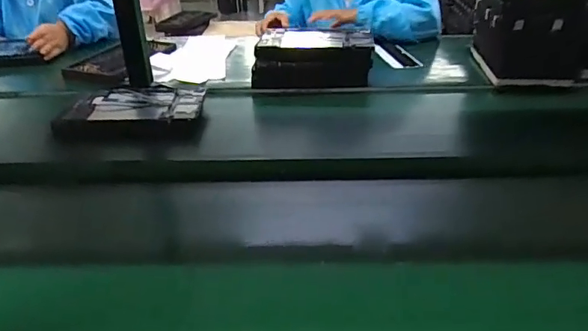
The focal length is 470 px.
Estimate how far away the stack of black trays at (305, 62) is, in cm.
104.4
